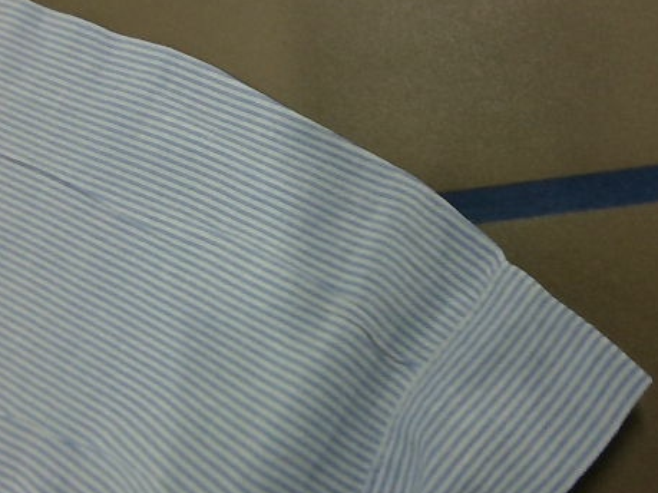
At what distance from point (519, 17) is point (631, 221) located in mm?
67

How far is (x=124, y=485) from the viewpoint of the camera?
0.603 feet

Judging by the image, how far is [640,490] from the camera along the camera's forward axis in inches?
6.30

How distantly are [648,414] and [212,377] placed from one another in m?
0.114

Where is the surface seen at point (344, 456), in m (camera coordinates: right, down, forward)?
(0.004, 0.054, 0.173)

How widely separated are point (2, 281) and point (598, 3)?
19.5 cm

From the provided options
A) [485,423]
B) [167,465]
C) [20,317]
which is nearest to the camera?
[485,423]

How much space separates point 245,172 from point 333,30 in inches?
2.01

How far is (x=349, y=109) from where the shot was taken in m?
0.194

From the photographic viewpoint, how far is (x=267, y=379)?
0.180m

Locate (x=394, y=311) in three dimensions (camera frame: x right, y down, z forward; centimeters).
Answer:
(1.8, 1.7, 17.6)

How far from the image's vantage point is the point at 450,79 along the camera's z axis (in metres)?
0.189

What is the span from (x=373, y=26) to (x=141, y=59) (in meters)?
0.074

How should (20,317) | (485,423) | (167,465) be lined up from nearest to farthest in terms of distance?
(485,423)
(167,465)
(20,317)

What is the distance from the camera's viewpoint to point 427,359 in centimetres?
17.5

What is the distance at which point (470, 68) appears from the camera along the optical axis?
18.9cm

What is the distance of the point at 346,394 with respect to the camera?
6.83 inches

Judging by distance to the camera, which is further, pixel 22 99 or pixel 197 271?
pixel 22 99

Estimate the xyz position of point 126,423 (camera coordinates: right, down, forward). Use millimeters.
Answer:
(-56, 49, 189)

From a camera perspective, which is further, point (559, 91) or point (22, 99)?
point (22, 99)

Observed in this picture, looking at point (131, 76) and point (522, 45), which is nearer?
point (522, 45)

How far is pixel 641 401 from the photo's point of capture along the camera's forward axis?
0.164 meters

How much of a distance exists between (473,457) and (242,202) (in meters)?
0.094
